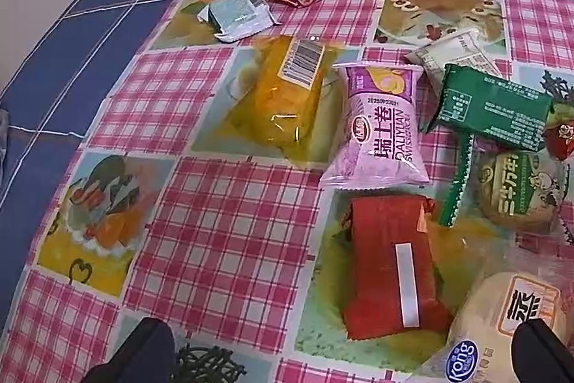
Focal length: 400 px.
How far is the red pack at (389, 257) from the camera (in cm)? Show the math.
Physical size ≈ 7.6 cm
Endpoints: (384, 195), (397, 333)
Apparent size = √((397 - 384)² + (333 - 195)²) = 139 px
Depth = focal length · physical size / apparent size = 400 · 7.6 / 139 = 21.9 cm
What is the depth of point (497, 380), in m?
0.15
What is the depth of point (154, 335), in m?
0.09
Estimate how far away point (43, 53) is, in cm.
45.2
